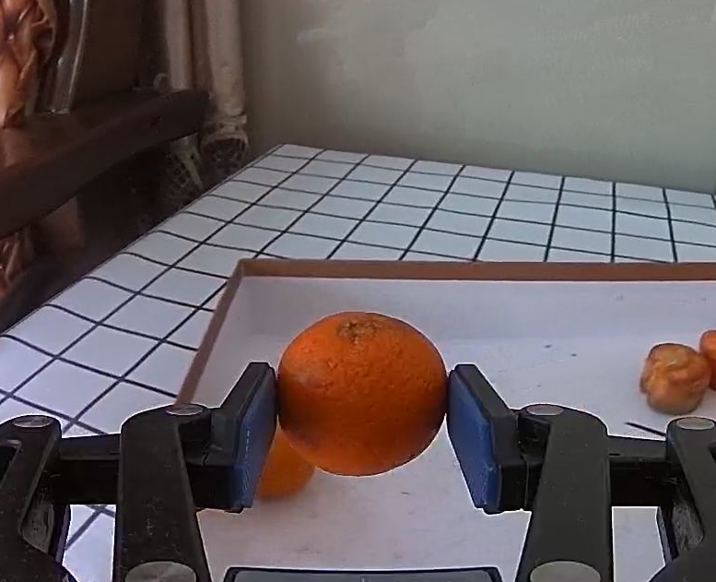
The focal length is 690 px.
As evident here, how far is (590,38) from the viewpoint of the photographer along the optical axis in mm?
588

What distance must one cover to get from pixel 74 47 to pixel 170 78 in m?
0.14

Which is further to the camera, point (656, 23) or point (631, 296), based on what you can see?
point (656, 23)

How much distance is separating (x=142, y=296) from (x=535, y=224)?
11.73 inches

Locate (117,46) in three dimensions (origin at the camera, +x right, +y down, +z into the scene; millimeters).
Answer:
(-231, -228, 599)

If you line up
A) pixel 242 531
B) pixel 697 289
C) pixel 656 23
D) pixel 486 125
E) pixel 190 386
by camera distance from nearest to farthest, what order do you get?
1. pixel 242 531
2. pixel 190 386
3. pixel 697 289
4. pixel 656 23
5. pixel 486 125

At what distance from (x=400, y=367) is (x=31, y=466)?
0.08 m

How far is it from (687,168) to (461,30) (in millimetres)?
260

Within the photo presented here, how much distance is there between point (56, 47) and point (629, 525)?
22.82 inches

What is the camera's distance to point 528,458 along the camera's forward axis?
0.10 metres

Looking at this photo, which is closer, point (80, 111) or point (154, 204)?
point (80, 111)

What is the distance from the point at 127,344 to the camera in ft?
1.23

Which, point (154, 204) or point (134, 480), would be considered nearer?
point (134, 480)

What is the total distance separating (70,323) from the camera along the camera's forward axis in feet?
1.29

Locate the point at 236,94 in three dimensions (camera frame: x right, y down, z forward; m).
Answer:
(-0.130, -0.207, 0.706)

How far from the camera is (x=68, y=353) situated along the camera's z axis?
1.199 ft

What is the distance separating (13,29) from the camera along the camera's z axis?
54.4 cm

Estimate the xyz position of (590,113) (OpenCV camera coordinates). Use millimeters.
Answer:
(223, -166, 619)

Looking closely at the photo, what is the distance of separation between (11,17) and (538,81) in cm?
50.5

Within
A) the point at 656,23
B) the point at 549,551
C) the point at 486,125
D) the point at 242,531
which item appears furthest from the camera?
the point at 486,125

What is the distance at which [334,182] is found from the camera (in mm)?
607

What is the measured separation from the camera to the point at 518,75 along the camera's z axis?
0.63 meters

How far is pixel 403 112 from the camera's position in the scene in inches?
27.03
